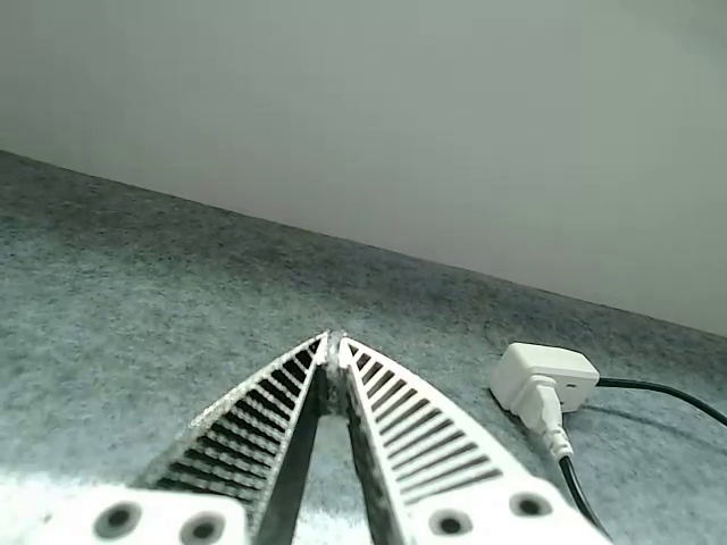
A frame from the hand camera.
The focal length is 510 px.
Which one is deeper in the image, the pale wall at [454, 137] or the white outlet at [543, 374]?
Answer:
pale wall
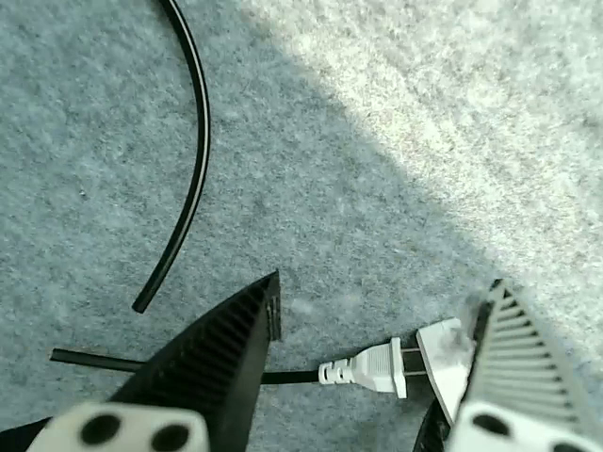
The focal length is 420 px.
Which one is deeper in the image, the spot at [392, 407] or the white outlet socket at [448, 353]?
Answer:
spot at [392, 407]
